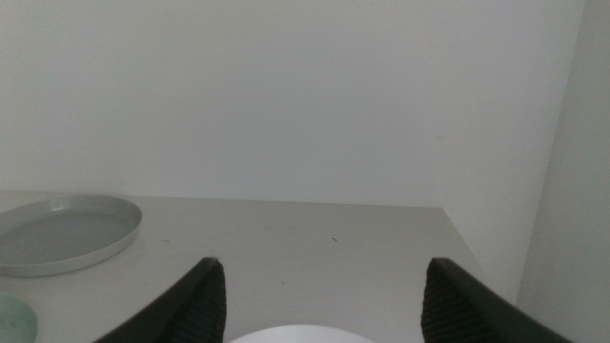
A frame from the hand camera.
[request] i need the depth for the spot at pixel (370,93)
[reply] The depth is 59.8 centimeters.
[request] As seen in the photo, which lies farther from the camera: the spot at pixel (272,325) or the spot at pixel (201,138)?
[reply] It's the spot at pixel (201,138).
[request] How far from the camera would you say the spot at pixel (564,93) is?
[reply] Approximately 58.8 centimeters.
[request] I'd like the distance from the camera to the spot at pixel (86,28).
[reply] Roughly 58.9 centimeters from the viewpoint.
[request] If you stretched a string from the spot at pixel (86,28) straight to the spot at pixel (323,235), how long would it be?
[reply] ~42.7 centimeters
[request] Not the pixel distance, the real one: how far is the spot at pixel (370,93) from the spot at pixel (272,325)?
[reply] Somewhere around 34.8 centimeters.
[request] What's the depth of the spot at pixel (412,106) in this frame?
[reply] I'd estimate 60.2 centimeters.
